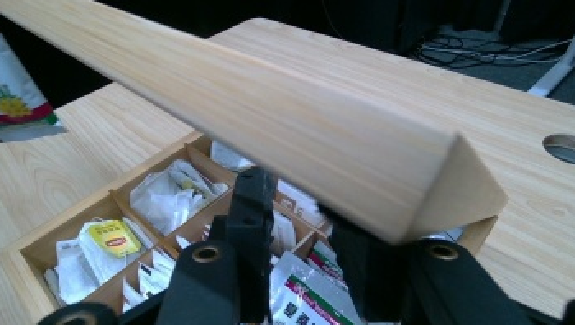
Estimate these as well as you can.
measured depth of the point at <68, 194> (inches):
14.3
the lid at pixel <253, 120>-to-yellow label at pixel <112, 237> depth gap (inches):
7.0
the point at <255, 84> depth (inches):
2.4
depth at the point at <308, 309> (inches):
7.4
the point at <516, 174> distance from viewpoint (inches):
13.8
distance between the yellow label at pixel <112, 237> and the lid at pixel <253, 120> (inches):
8.6
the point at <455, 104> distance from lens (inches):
17.4
